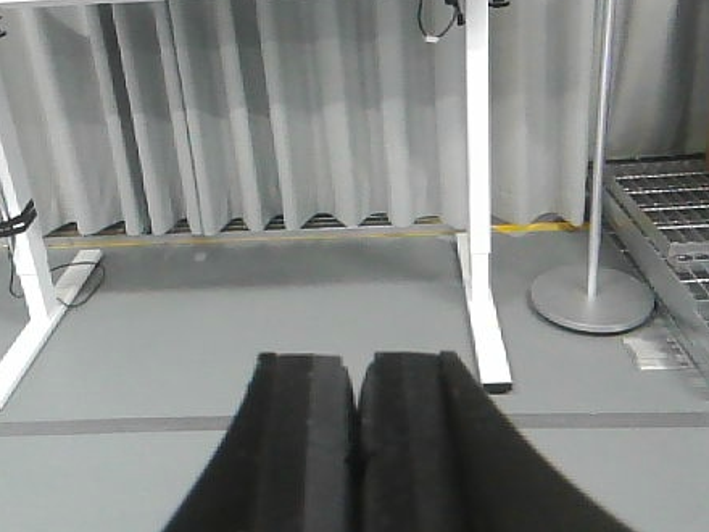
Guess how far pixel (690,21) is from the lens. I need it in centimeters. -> 211.8 centimeters
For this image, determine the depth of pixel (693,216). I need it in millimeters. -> 1838 millimeters
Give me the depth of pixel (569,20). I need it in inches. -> 78.1 inches
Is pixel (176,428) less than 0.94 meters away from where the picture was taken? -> no
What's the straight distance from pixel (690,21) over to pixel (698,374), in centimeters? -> 102.4 centimeters
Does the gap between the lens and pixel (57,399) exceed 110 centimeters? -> yes
